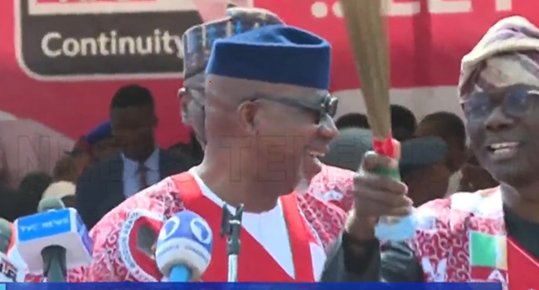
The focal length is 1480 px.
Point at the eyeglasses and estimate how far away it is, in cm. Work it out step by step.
Position in the image: (314, 108)
Edge pixels: (251, 98), (336, 108)
Size in the image = √((336 - 251)² + (108 - 98)²) = 86 px
Physical size ≈ 14.0 cm
Distance = focal length × physical size / size in the image = 1480 × 14.0 / 86 = 240.9 cm
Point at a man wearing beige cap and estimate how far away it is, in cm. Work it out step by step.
Position in the image: (196, 97)
Edge pixels: (190, 29), (344, 210)
Size in the image = √((344 - 190)² + (210 - 29)²) = 238 px
Physical size ≈ 41.0 cm
Distance = focal length × physical size / size in the image = 1480 × 41.0 / 238 = 255.0 cm
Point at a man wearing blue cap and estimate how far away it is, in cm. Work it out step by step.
Position in the image: (245, 166)
Edge pixels: (161, 278), (322, 40)
Size in the image = √((322 - 161)² + (278 - 40)²) = 287 px
Physical size ≈ 48.1 cm
Distance = focal length × physical size / size in the image = 1480 × 48.1 / 287 = 248.0 cm
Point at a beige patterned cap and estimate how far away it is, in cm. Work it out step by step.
Position in the image: (218, 31)
Edge pixels: (183, 56), (264, 9)
Size in the image = √((264 - 183)² + (56 - 9)²) = 94 px
Physical size ≈ 16.2 cm
Distance = focal length × physical size / size in the image = 1480 × 16.2 / 94 = 255.1 cm
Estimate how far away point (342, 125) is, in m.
2.563
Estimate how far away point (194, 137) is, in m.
2.584
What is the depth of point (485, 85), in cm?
249.6
